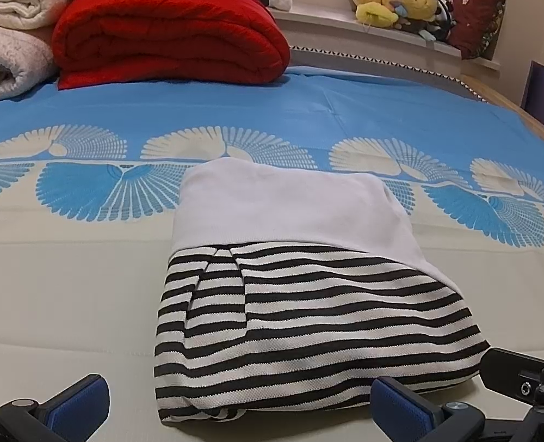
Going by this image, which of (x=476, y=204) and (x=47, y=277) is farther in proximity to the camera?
(x=476, y=204)

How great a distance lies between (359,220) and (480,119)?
2.925ft

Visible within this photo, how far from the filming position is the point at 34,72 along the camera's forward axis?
831mm

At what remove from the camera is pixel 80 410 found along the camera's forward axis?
0.100m

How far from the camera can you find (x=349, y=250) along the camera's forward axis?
1.151ft

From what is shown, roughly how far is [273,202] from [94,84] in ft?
2.416

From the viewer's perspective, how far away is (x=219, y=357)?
26.1 cm

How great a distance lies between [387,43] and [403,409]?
154.1cm

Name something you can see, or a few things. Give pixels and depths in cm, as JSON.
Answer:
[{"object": "folded striped-and-white garment", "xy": [298, 311], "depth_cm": 28.7}]

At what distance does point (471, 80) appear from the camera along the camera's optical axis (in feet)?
4.684

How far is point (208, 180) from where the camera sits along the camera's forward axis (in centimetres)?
41.7

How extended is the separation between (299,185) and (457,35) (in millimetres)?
1453

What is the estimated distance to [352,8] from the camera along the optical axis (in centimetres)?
158.7

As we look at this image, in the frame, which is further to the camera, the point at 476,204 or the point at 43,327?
the point at 476,204

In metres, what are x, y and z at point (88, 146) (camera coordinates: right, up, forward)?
(-0.306, 0.135, 0.635)

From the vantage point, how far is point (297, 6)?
57.53 inches

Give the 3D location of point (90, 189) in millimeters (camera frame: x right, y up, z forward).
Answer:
(-249, 50, 526)

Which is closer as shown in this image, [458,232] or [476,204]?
[458,232]
